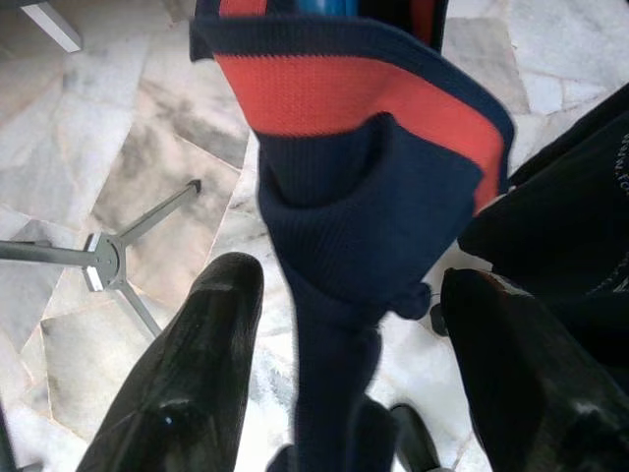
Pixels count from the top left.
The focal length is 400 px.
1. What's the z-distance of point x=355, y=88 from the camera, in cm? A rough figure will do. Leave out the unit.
7
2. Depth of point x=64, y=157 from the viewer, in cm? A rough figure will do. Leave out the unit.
97
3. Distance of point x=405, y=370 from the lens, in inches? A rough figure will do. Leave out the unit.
30
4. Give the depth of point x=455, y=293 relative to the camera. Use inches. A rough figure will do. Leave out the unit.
4
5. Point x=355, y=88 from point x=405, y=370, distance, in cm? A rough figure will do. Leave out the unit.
75
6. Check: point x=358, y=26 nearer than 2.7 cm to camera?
no
